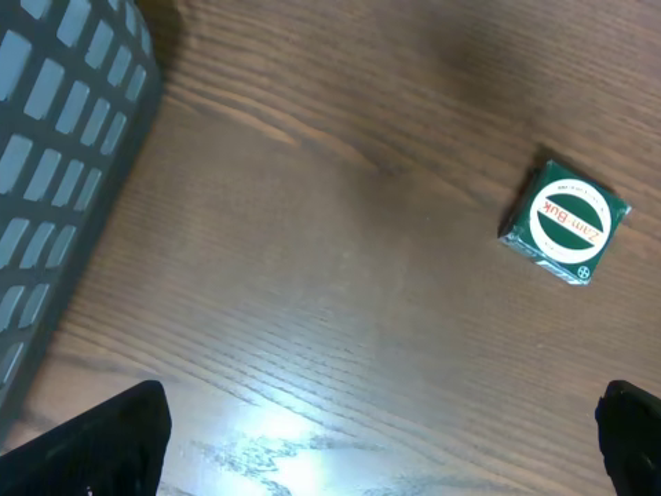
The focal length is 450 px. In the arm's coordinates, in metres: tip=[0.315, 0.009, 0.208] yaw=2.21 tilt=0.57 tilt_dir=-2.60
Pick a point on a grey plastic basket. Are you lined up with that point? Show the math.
Grey plastic basket: at (18, 164)
Going straight down, the gripper lands at: (357, 330)
Offset right in the picture ≈ -0.155 m
Offset up in the picture ≈ 0.080 m
Picture right, in the arm's axes = (cos(yaw), sin(yaw)) = (cos(2.21), sin(2.21)) = (-0.597, 0.803)
Picture up, in the arm's axes = (-sin(yaw), cos(yaw)) = (-0.803, -0.597)
Move = offset right * picture right + offset up * picture up = -0.155 * (-0.597, 0.803) + 0.080 * (-0.803, -0.597) = (0.028, -0.172) m
Goal = tip + move = (0.315, 0.009) + (0.028, -0.172) = (0.343, -0.163) m
Length of the move = sqrt(0.028^2 + (-0.172)^2) = 0.174 m
Lined up (within 0.02 m)? 0.174 >= 0.02, so no
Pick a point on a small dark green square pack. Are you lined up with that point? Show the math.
Small dark green square pack: at (568, 222)
Going straight down, the gripper lands at: (357, 330)
Offset right in the picture ≈ 0.138 m
Offset up in the picture ≈ 0.074 m
Picture right, in the arm's axes = (cos(yaw), sin(yaw)) = (cos(2.21), sin(2.21)) = (-0.597, 0.803)
Picture up, in the arm's axes = (-sin(yaw), cos(yaw)) = (-0.803, -0.597)
Move = offset right * picture right + offset up * picture up = 0.138 * (-0.597, 0.803) + 0.074 * (-0.803, -0.597) = (-0.142, 0.067) m
Goal = tip + move = (0.315, 0.009) + (-0.142, 0.067) = (0.173, 0.076) m
Length of the move = sqrt((-0.142)^2 + 0.067^2) = 0.157 m
Lined up (within 0.02 m)? 0.157 >= 0.02, so no
